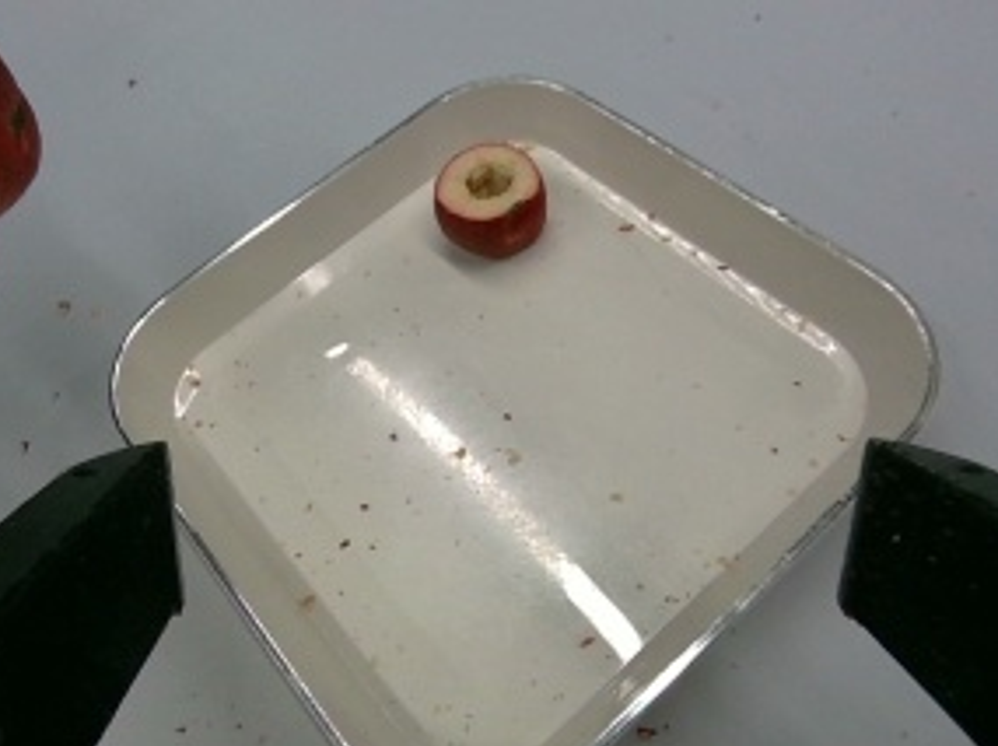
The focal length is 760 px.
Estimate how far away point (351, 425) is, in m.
0.189
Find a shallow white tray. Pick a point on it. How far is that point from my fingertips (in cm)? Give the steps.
Where the fingertips would meet: at (500, 464), depth ≈ 11.2 cm
Shallow white tray: at (516, 453), depth ≈ 17.7 cm
Forward = object depth − fingertip depth = 17.7 − 11.2 = 6.5 cm
Right of the fingertips ≈ 0.9 cm
Down from the fingertips ≈ 0.1 cm
Straight-line distance = √(forward² + right² + down²) = √(6.5² + 0.9² + 0.1²) = 6.6 cm
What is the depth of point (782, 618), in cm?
15.4
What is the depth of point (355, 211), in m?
0.218
